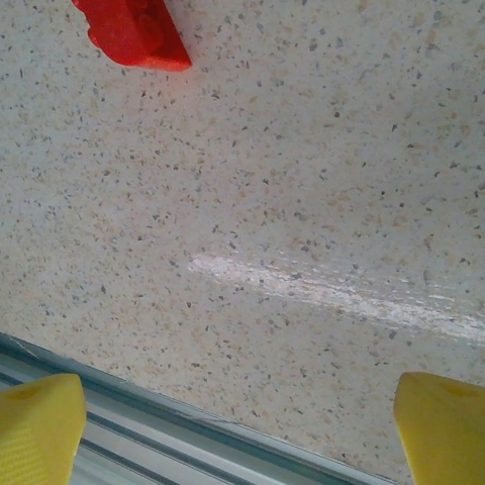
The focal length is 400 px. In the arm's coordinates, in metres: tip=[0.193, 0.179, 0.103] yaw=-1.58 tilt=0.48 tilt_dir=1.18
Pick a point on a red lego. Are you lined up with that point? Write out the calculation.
Red lego: at (133, 30)
Where the gripper would land: (331, 270)
Offset right in the picture ≈ -0.072 m
Offset up in the picture ≈ 0.096 m
Picture right, in the arm's axes = (cos(yaw), sin(yaw)) = (cos(-1.58), sin(-1.58)) = (-0.009, -1.000)
Picture up, in the arm's axes = (-sin(yaw), cos(yaw)) = (1.000, -0.009)
Move = offset right × picture right + offset up × picture up = -0.072 × (-0.009, -1.000) + 0.096 × (1.000, -0.009) = (0.097, 0.071) m
Target = tip + move = (0.193, 0.179) + (0.097, 0.071) = (0.290, 0.250) m
Distance to move = √(0.097² + 0.071²) = 0.120 m
Lined up (within 0.02 m)? 0.120 ≥ 0.02, so no
